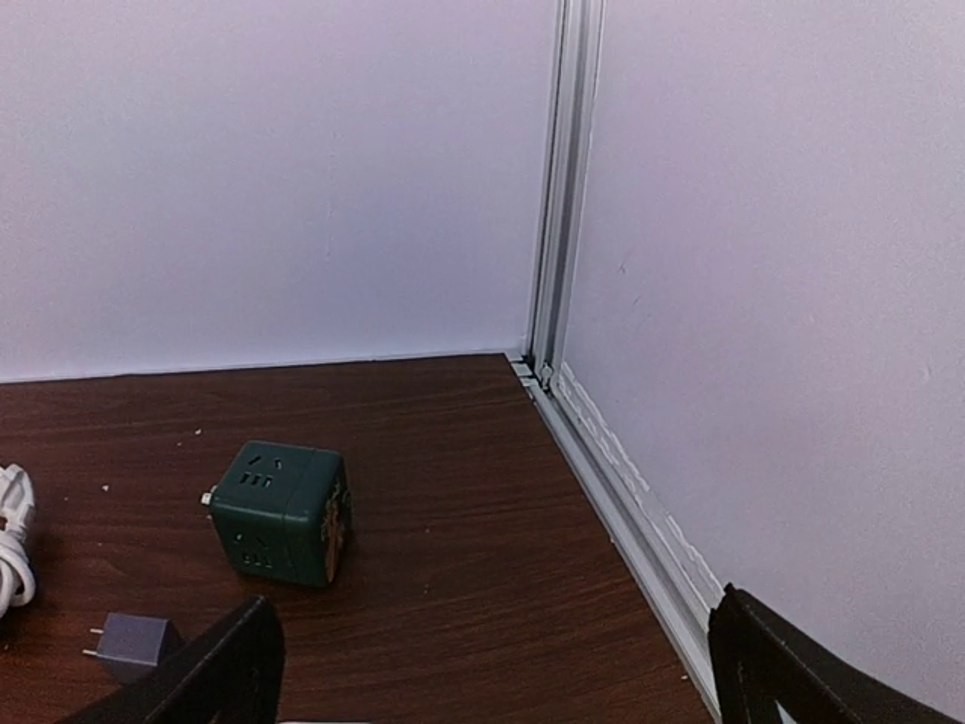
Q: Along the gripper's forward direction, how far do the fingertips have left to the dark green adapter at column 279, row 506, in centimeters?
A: 10.8 centimeters more.
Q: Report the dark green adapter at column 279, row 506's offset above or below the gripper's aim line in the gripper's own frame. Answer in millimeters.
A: It's 62 millimeters down in the gripper's frame.
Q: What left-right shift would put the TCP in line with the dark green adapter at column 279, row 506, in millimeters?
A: Looks like 99 millimeters to the left.
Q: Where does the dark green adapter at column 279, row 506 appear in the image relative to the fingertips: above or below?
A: In the image, the dark green adapter at column 279, row 506 is above the fingertips.
